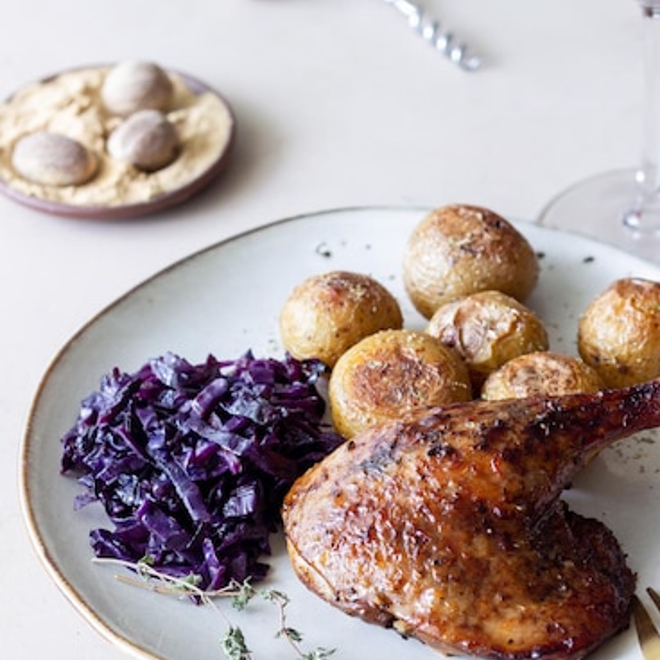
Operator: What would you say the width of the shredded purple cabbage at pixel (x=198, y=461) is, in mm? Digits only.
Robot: 94
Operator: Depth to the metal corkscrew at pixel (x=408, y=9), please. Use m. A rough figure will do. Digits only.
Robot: 1.01
